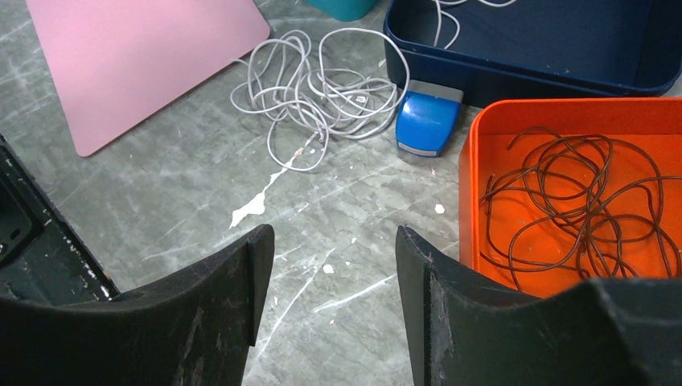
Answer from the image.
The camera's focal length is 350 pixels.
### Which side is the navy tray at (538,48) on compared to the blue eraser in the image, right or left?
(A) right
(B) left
A

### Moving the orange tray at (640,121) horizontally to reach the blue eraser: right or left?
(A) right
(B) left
B

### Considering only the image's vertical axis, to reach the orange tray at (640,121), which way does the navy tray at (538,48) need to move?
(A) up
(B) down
B

